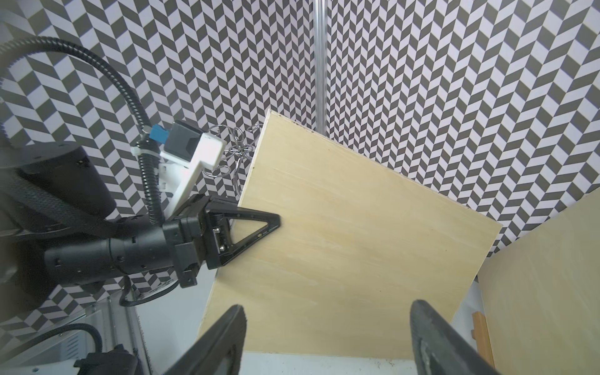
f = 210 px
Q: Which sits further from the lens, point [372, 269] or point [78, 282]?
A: point [372, 269]
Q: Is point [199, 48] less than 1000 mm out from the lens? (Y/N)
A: Y
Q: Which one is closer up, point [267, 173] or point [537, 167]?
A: point [267, 173]
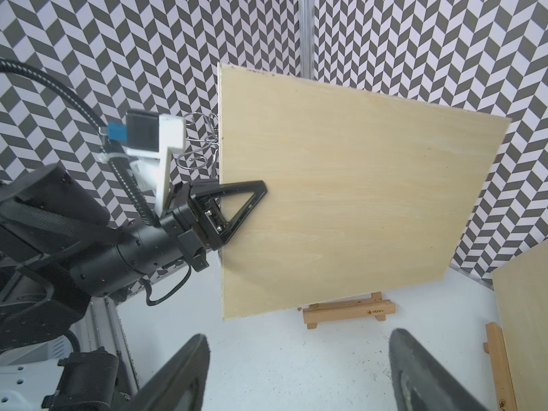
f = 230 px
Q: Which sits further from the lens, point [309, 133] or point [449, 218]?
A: point [449, 218]
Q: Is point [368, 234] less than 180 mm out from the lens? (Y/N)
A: N
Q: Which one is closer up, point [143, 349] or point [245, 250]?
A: point [245, 250]
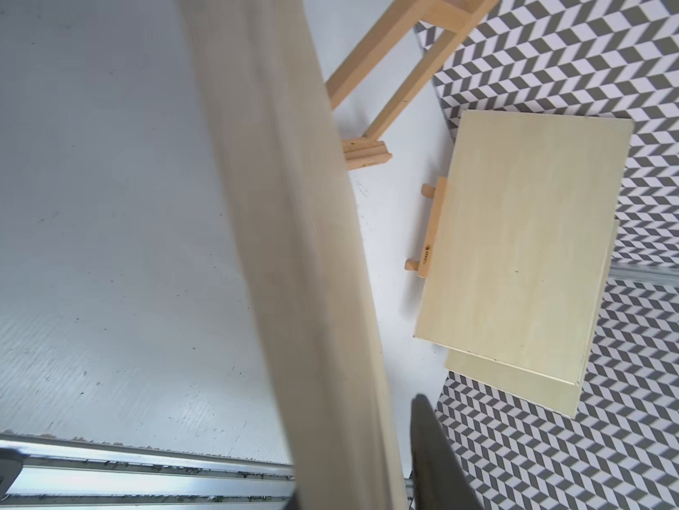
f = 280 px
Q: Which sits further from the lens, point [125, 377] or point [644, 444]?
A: point [644, 444]
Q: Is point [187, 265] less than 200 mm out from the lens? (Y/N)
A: N
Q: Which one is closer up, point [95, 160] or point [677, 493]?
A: point [95, 160]
